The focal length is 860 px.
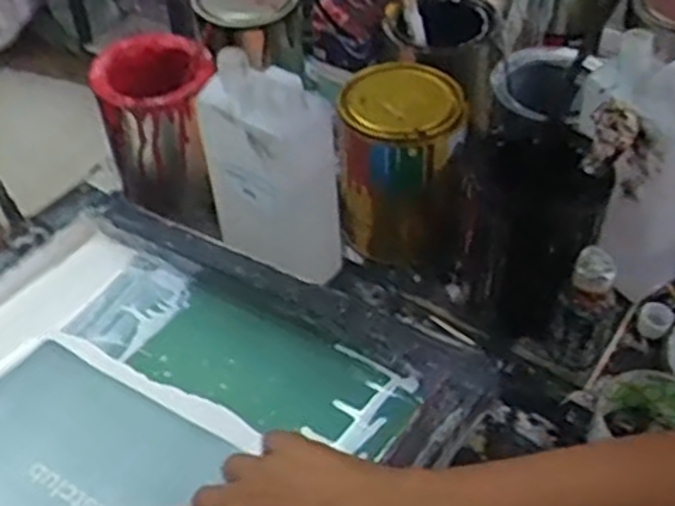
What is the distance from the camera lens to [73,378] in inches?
27.84

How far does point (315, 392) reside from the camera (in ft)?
2.153

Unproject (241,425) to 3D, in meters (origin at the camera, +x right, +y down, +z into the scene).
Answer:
(-0.072, 0.129, 0.648)

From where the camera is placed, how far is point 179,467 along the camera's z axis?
0.631 meters

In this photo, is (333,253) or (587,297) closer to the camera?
(587,297)

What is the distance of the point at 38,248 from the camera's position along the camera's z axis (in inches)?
31.40

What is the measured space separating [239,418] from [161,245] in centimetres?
20.5

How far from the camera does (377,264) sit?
80.2cm

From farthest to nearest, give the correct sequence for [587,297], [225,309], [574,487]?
[225,309] → [587,297] → [574,487]

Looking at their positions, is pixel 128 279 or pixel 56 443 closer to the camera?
pixel 56 443

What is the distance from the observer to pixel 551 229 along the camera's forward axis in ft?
2.159

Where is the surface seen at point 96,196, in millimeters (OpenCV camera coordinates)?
(-234, -55, 852)

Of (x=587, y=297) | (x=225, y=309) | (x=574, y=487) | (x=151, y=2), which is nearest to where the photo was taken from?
(x=574, y=487)

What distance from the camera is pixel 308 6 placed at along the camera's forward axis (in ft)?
2.794

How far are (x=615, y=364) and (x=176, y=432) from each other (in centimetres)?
37.7

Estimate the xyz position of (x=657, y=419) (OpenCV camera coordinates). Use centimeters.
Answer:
(25.7, 13.4, 68.3)

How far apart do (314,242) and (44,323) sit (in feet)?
0.799

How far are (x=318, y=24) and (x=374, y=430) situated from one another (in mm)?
410

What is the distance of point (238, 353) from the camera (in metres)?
0.694

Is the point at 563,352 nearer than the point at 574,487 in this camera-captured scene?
No

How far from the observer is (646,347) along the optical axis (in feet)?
2.435

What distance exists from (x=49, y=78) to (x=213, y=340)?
2082mm

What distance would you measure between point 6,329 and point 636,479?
529 millimetres
